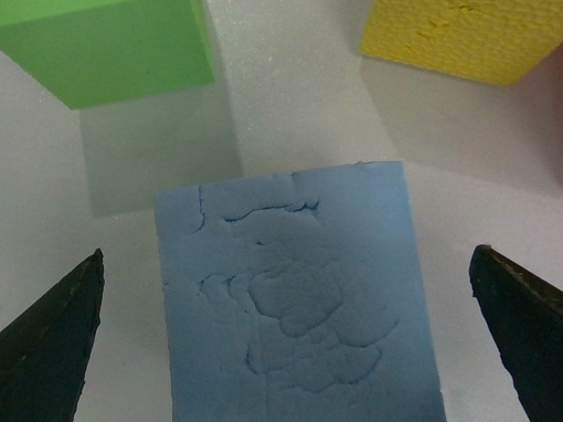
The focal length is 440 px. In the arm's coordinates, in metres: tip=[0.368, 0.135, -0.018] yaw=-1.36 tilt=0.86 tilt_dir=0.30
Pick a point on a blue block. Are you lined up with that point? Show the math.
Blue block: at (296, 317)
Where the gripper would land if lowered straight down: (267, 261)
Error right in the image: about 0.007 m
Error up in the image: about -0.012 m
Image right, in the arm's axes = (cos(yaw), sin(yaw)) = (cos(-1.36), sin(-1.36)) = (0.209, -0.978)
Image up, in the arm's axes = (-sin(yaw), cos(yaw)) = (0.978, 0.209)
Move = error right * image right + error up * image up = 0.007 * (0.209, -0.978) + (-0.012) * (0.978, 0.209) = (-0.010, -0.009) m
Target = tip + move = (0.368, 0.135) + (-0.010, -0.009) = (0.358, 0.126) m
Distance to move = sqrt((-0.010)^2 + (-0.009)^2) = 0.013 m
Lined up (within 0.02 m)? 0.013 < 0.02, so yes
